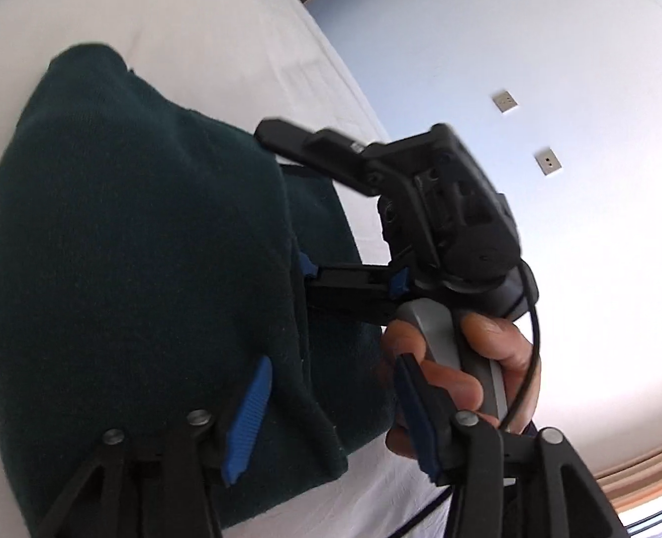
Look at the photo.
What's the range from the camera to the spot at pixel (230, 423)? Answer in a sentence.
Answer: Relative to the camera, the spot at pixel (230, 423) sits at a depth of 2.9 inches.
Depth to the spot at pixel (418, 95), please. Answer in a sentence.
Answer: The spot at pixel (418, 95) has a depth from the camera of 41.1 inches.
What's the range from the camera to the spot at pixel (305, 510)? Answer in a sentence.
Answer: The camera depth at the spot at pixel (305, 510) is 5.7 inches.
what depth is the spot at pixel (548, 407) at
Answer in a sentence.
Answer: The range from the camera to the spot at pixel (548, 407) is 35.3 inches.
